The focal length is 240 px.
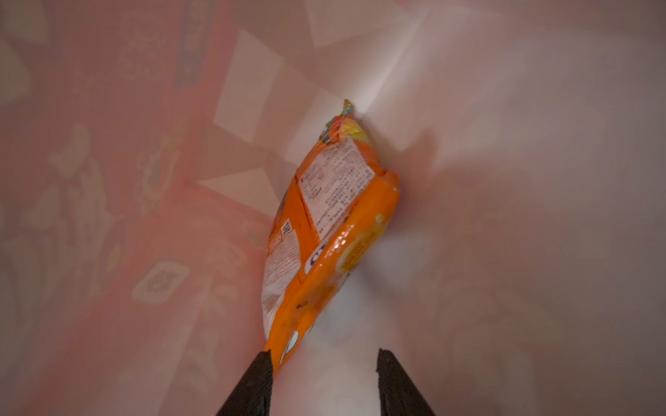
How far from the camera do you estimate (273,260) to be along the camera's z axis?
178 millimetres

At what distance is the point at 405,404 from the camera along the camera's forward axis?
0.212 feet

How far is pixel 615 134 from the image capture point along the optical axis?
0.344ft

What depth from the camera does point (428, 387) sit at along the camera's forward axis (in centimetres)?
13.8

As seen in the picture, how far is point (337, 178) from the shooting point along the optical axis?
0.16 metres

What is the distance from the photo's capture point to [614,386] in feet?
0.30

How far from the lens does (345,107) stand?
20.1 centimetres

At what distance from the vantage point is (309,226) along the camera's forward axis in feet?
0.53

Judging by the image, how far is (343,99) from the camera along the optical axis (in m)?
0.20
